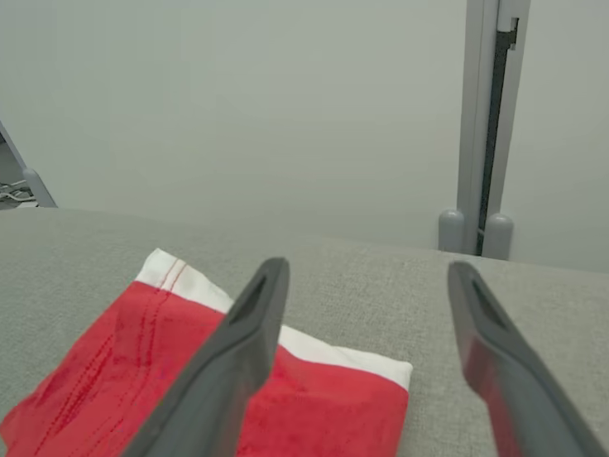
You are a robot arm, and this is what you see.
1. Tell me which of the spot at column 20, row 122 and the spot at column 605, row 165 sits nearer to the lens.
the spot at column 605, row 165
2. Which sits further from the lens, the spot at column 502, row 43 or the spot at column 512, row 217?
the spot at column 512, row 217
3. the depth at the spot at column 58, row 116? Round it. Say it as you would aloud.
eighty-nine centimetres
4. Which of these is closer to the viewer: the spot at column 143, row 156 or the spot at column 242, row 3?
the spot at column 242, row 3
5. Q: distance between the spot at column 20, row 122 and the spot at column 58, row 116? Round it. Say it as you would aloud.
fourteen centimetres
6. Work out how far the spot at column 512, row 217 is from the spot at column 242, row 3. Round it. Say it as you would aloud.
forty-eight centimetres
